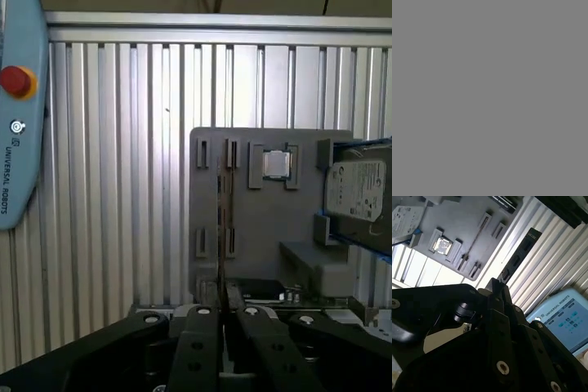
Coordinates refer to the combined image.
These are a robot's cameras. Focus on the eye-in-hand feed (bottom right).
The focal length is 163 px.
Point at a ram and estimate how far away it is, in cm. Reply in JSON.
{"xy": [519, 255], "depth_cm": 13.5}
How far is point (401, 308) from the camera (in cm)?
7.2
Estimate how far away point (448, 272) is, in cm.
41.7
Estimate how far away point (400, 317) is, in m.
0.068
